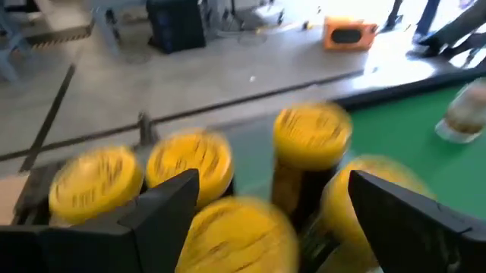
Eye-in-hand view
If this image were projected onto a see-through screen, is the yellow lid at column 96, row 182 on the right or left for viewers on the projector's side?
left

If the gripper was sweeping rightward in the camera view to line up with the yellow lid and stopped now, which describes its error, overshot or stopped short?
overshot

